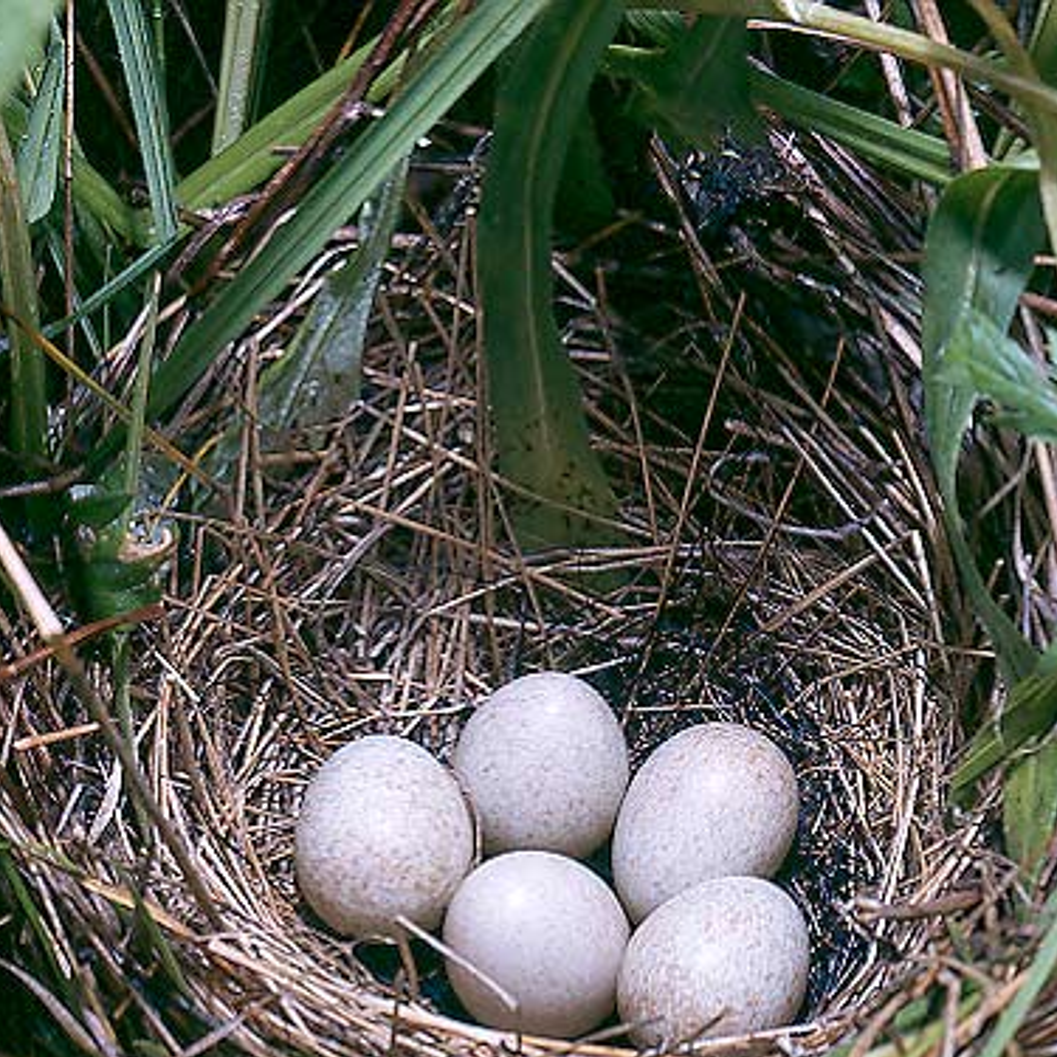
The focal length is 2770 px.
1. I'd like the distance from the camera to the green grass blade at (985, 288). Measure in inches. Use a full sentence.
The distance between the lens and the green grass blade at (985, 288) is 9.1 inches.
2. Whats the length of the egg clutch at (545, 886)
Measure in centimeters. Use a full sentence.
Based on the photo, the length of the egg clutch at (545, 886) is estimated at 4.8 centimeters.
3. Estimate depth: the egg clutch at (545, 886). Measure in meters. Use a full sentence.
The z-distance from the camera to the egg clutch at (545, 886) is 0.254 meters.
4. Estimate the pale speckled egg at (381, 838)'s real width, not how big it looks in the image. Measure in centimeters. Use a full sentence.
In reality, the pale speckled egg at (381, 838) is 1.6 centimeters wide.
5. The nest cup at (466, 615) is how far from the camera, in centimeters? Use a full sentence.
The z-distance from the camera to the nest cup at (466, 615) is 28.1 centimeters.
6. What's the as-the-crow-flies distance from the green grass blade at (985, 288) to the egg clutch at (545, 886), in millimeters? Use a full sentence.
Measured in 3D, the distance from the green grass blade at (985, 288) to the egg clutch at (545, 886) is 67 millimeters.
